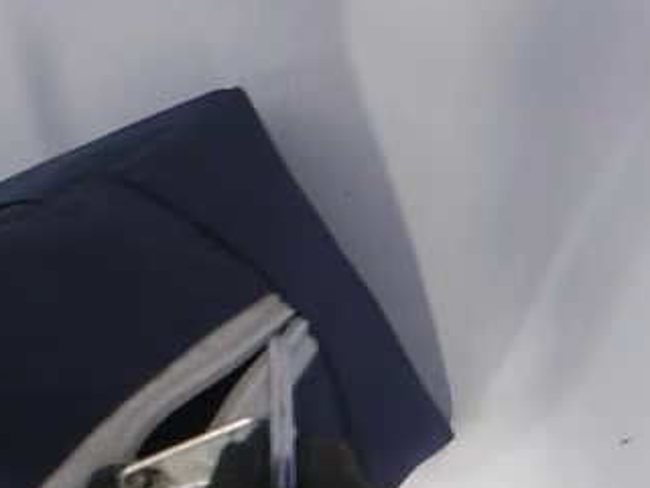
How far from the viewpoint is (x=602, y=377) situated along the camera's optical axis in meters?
0.30

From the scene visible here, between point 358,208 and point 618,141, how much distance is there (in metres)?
0.08

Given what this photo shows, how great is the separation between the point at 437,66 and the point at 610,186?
62mm

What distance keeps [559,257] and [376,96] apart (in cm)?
7.4

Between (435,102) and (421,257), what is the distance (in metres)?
0.05

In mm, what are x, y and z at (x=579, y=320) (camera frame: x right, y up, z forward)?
(77, -23, 302)

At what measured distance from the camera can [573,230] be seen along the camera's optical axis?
299 millimetres

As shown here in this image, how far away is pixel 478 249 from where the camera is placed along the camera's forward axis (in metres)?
0.31

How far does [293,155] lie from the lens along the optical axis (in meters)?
0.32

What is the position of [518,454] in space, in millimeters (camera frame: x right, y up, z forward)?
(61, -66, 314)

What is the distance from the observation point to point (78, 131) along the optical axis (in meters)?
0.35

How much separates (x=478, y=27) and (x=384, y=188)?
5.5 centimetres

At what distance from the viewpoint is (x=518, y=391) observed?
1.021 ft

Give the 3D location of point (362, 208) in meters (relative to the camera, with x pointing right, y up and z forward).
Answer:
(0.012, 0.011, 0.319)

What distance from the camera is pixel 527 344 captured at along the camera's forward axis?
1.012 feet

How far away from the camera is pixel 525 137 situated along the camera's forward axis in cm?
30.0

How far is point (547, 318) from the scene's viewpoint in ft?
1.00

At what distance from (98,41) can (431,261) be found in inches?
5.34
